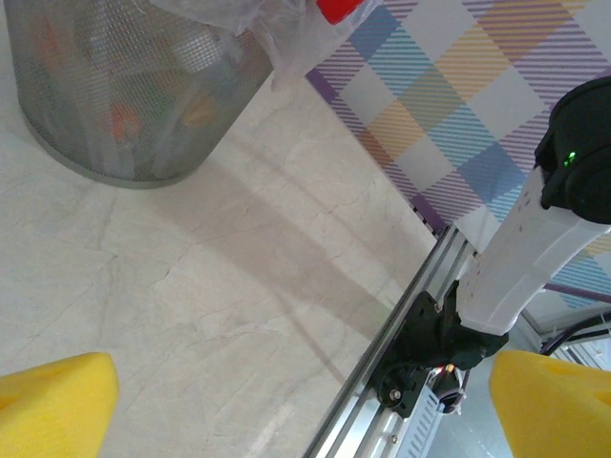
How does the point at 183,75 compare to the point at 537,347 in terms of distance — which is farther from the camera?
the point at 537,347

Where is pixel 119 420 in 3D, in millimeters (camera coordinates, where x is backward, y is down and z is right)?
(-321, 165, -156)

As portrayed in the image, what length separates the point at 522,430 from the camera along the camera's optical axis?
0.081 meters

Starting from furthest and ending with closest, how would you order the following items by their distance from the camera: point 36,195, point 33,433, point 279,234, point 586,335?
point 586,335 > point 279,234 > point 36,195 > point 33,433

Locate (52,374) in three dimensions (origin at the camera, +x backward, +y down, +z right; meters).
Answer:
(-0.077, 0.030, -0.051)

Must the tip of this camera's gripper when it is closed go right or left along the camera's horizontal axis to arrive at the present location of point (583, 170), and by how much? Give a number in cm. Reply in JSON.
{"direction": "right", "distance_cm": 18.1}

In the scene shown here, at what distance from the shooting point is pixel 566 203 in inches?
10.56

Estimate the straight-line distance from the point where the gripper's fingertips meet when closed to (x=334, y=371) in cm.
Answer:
39.4

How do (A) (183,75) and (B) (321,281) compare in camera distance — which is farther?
(B) (321,281)

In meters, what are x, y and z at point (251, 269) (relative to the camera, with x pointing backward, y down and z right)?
(-0.459, 0.048, -0.059)

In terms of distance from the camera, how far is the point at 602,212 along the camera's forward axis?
0.252 metres

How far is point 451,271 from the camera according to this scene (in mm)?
686

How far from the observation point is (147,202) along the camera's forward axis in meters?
0.423

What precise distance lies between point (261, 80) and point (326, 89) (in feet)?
1.508

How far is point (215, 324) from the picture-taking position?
0.404 m

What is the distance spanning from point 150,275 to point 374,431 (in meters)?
0.322

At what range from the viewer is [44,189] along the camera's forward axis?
37.0cm

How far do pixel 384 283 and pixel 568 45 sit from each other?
1.424 feet

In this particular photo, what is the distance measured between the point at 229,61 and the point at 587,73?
0.538m

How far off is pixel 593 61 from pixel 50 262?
0.725 metres

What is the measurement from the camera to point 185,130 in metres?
0.357

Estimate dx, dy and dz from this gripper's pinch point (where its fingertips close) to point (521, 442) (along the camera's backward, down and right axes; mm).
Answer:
(11, 12, 48)

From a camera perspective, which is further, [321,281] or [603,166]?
[321,281]

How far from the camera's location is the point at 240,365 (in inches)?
15.71

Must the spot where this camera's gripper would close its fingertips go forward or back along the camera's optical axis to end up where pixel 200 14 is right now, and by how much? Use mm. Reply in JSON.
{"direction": "forward", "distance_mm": 133}

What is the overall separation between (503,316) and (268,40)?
346 mm

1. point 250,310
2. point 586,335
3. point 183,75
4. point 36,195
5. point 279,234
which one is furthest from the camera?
point 586,335
